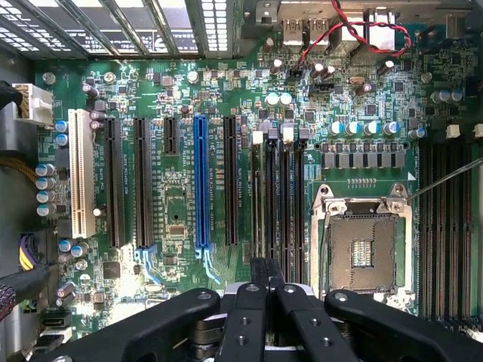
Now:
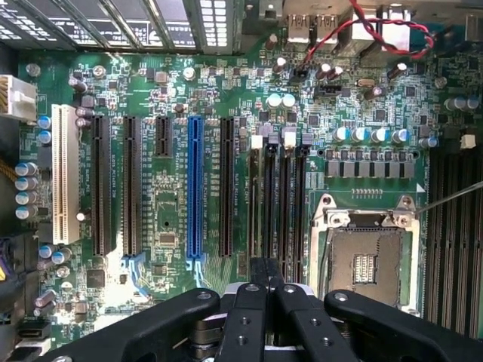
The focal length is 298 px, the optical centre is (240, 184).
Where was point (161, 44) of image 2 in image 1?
[166, 50]
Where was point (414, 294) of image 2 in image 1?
[409, 276]
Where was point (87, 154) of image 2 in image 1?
[100, 155]
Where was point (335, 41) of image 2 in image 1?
[326, 42]
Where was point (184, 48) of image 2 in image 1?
[188, 53]
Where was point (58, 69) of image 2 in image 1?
[72, 77]
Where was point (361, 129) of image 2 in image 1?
[354, 123]
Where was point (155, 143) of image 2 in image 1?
[163, 142]
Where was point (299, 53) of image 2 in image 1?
[294, 54]
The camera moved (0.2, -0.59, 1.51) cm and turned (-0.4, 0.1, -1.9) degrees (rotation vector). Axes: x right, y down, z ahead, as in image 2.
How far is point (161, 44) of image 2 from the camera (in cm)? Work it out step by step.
Match in image 1: (166, 50)
Lens distortion: small
Without the rotation = (166, 50) rotated by (0.4, -0.1, 1.9) degrees = (170, 45)
Disparity in x = 170 - 161 = 9 px, too small to triangulate
Depth: about 19.4 cm
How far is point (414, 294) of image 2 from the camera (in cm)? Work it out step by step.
Match in image 1: (409, 276)
Lens distortion: small
Without the rotation = (409, 276) rotated by (0.4, -0.1, 1.9) degrees = (405, 279)
Disparity in y = 279 - 294 = -15 px
Pixels from centre = 279 - 184 = 95 px
Depth = (focal length * move down - pixels from centre * move ahead) / disparity = (298 * (-0.59) - 95 * 1.51) / (-15) = (-175.82 - 143.45) / (-15) = -319.27 / (-15) = 21.3 cm
